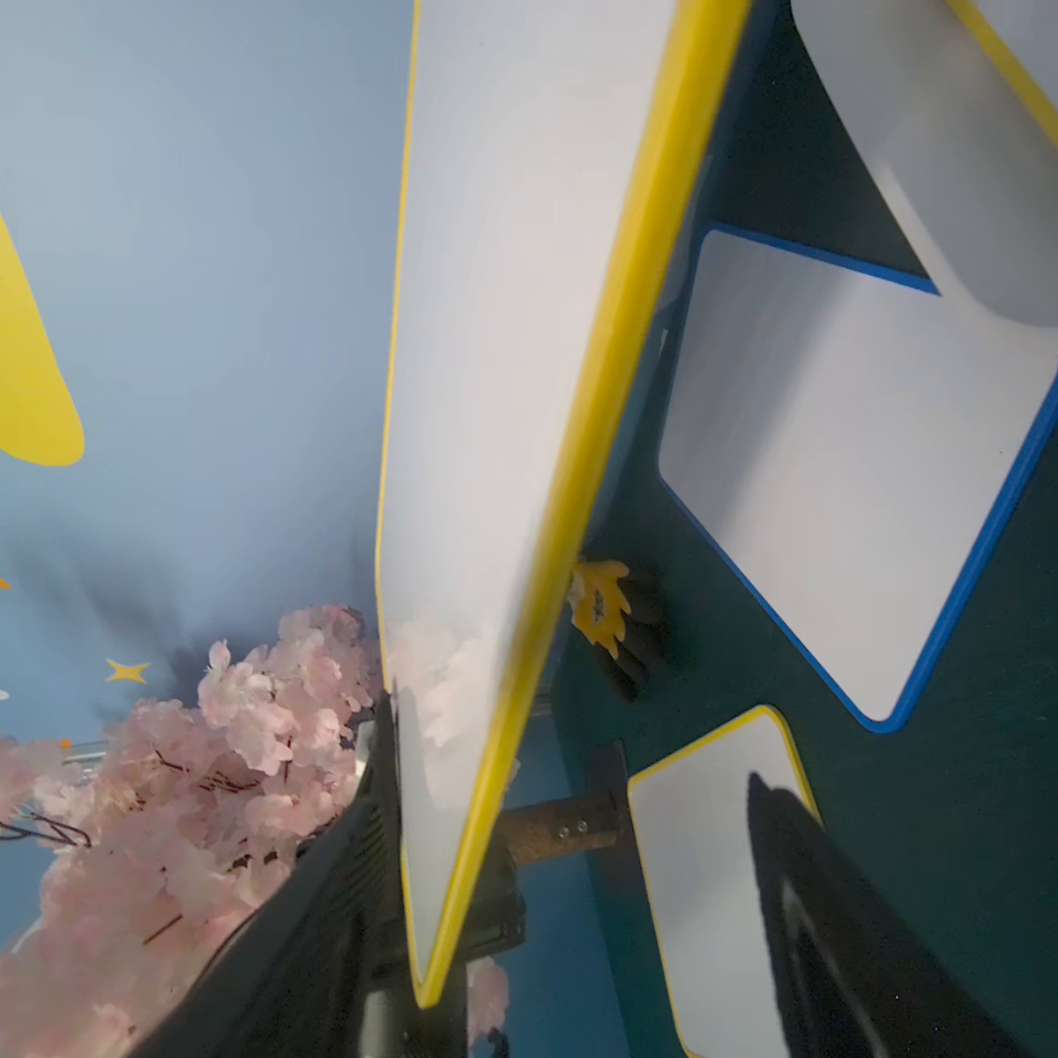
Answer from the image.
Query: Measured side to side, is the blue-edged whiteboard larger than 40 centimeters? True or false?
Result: false
